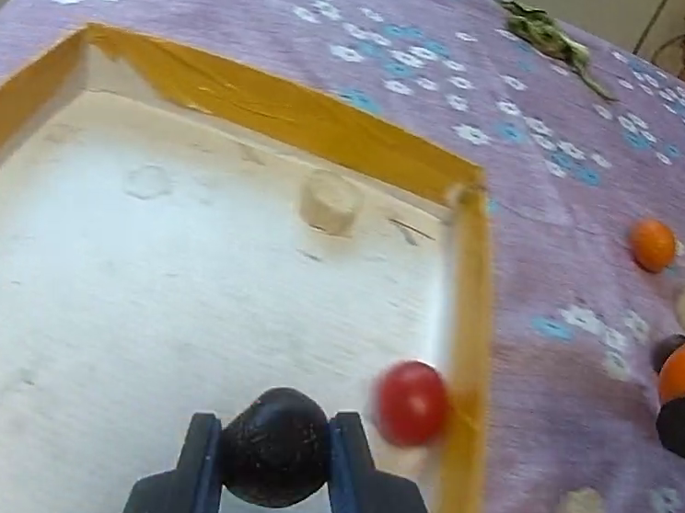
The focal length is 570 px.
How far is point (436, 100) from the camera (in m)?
0.395
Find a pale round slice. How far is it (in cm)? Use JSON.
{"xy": [329, 203], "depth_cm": 26.6}
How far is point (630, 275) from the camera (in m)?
0.320
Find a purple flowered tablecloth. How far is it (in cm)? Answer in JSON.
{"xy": [373, 19], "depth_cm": 45.9}
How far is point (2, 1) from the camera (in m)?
1.173
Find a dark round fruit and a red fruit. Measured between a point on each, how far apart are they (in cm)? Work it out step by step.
Dark round fruit: pixel (273, 453), depth ≈ 11.3 cm
Red fruit: pixel (412, 403), depth ≈ 19.8 cm
Gap across the image ≈ 5.1 cm
Depth gap = 19.8 − 11.3 = 8.5 cm
Distance = √(gap across the image² + depth gap²) = √(5.1² + 8.5²) = 9.9 cm
